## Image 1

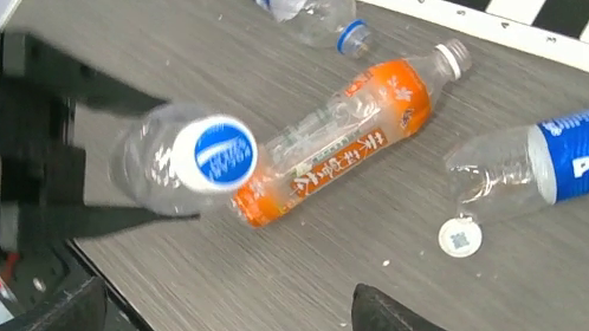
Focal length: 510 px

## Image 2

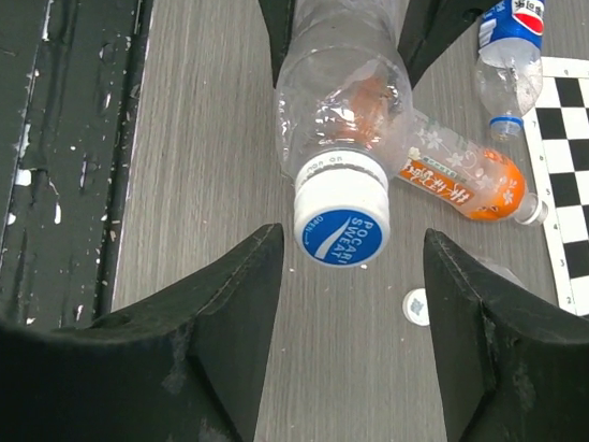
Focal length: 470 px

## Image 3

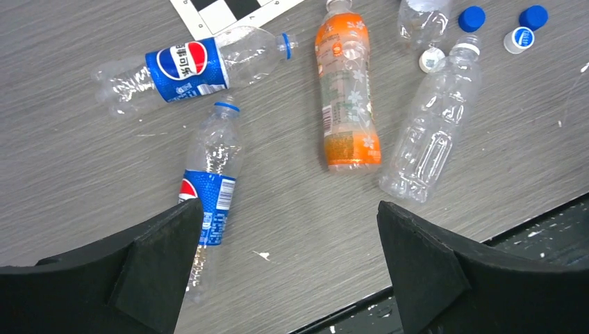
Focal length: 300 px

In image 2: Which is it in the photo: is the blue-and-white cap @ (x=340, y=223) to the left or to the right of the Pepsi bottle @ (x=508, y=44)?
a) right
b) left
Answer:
b
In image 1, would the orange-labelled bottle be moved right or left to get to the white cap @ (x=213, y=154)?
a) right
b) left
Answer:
b
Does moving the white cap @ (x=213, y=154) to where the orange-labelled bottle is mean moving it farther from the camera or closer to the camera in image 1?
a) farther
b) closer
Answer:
a
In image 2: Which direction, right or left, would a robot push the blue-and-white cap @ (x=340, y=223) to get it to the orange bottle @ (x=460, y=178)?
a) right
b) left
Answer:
a
